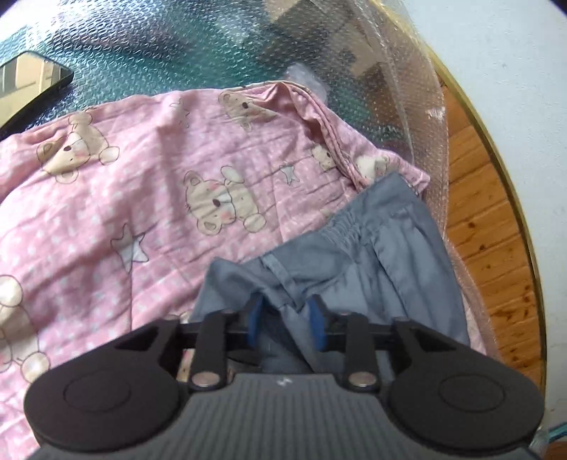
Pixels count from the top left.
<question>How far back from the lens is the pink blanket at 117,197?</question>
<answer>124 mm</answer>
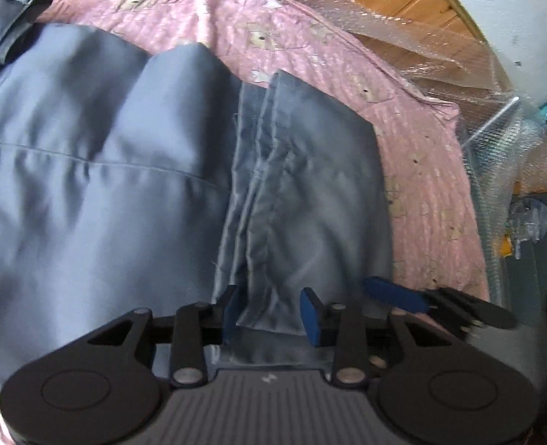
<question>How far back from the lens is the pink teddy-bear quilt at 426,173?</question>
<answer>345 mm</answer>
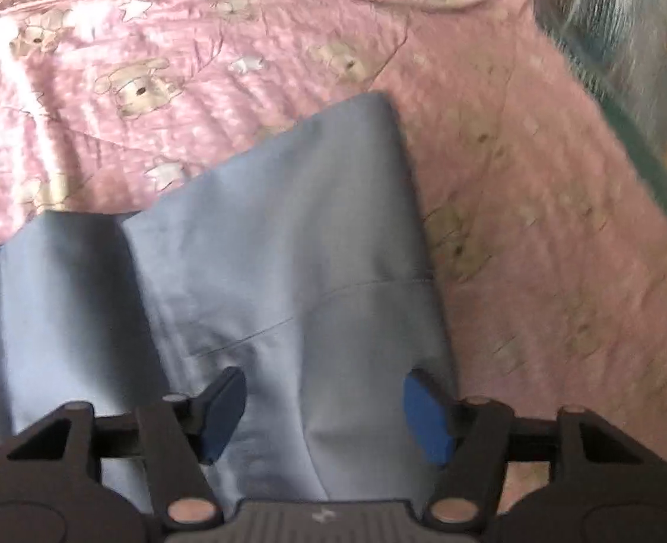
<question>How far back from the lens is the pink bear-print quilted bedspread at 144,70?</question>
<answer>264 mm</answer>
